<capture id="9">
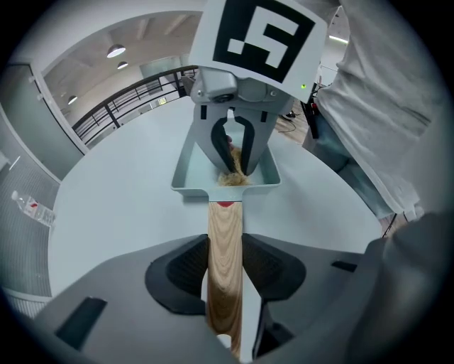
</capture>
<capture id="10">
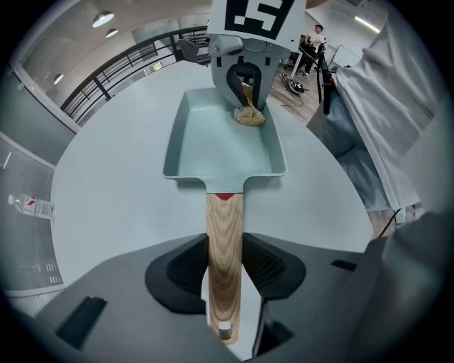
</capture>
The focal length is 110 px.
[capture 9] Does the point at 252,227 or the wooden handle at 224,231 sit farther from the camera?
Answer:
The point at 252,227
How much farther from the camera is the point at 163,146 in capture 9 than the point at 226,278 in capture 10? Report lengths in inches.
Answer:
6.5 inches
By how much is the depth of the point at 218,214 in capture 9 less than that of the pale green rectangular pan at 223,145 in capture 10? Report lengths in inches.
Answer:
2.1 inches
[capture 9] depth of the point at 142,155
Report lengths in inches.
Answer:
9.8 inches
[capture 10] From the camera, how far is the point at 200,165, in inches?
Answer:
6.1 inches
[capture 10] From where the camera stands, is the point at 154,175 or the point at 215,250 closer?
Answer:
The point at 215,250
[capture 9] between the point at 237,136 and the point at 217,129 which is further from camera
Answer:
The point at 237,136
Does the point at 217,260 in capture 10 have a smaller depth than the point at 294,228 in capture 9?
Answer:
Yes
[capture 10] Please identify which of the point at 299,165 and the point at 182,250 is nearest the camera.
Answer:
The point at 182,250
